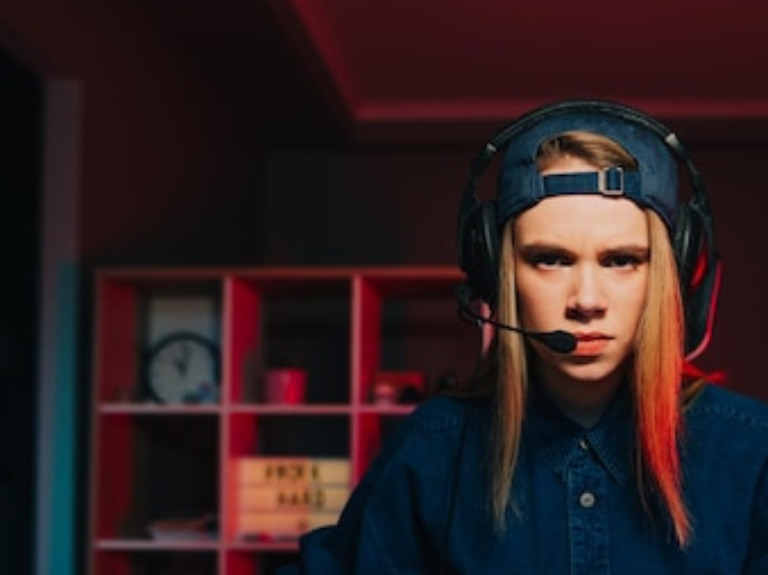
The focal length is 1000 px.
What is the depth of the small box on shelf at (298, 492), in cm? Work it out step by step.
Edge pixels: (231, 495), (349, 495)
True span ≈ 34.0 cm
Span in the image = 349 - 231 = 118 px
Distance from the camera = focal length · true span / span in the image = 1000 · 34.0 / 118 = 288.1 cm
